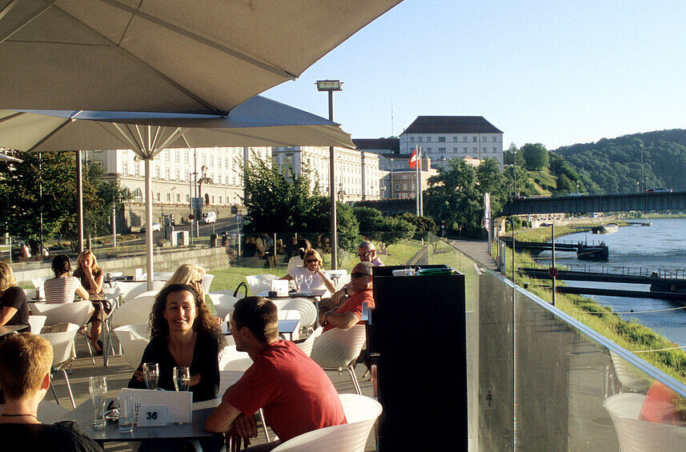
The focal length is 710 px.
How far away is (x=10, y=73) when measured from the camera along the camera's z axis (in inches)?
202

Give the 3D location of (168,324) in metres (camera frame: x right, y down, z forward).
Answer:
(-1.04, 0.59, 4.28)

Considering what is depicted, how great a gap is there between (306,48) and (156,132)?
5370 millimetres

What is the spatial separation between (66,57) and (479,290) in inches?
126

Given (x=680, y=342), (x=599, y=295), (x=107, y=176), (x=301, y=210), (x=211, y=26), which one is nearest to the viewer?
(x=211, y=26)

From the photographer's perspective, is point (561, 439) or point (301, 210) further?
point (301, 210)

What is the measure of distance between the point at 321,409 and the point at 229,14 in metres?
2.21

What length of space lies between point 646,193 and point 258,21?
73.3 metres

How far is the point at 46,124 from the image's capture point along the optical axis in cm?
824

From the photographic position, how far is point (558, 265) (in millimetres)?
68442

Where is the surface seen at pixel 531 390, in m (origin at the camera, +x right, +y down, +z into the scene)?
(0.68, 0.59, 2.48)

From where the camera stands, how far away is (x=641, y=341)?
22666 mm

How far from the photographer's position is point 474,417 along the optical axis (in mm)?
4854

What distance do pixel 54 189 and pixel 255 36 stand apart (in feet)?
98.6

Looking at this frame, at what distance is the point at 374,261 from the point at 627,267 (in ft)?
188

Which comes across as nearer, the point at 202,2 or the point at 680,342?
the point at 202,2

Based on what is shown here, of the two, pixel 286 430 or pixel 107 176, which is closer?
pixel 286 430

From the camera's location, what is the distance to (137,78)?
528 centimetres

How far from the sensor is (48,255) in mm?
27717

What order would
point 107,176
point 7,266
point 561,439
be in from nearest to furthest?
point 561,439 → point 7,266 → point 107,176

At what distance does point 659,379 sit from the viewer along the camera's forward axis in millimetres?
1282

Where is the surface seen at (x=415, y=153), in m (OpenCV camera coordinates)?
(5.87, -5.91, 57.38)

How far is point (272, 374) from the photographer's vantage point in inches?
129
